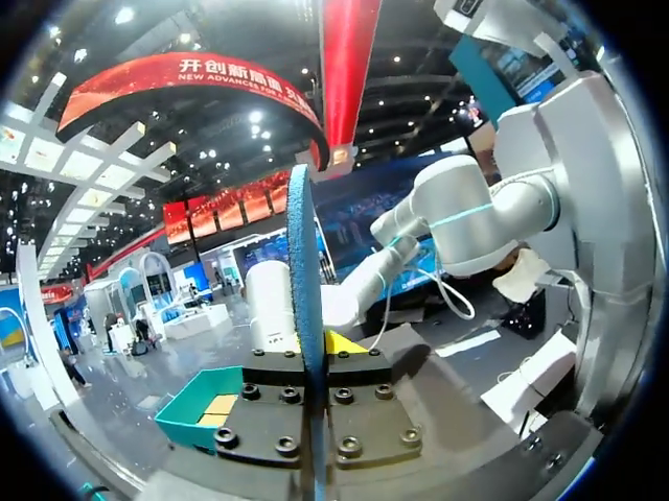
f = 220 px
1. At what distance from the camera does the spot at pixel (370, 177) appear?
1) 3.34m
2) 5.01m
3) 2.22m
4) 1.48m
3
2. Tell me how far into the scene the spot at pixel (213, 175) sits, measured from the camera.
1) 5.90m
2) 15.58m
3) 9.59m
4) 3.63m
1
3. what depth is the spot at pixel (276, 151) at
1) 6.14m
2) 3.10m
1
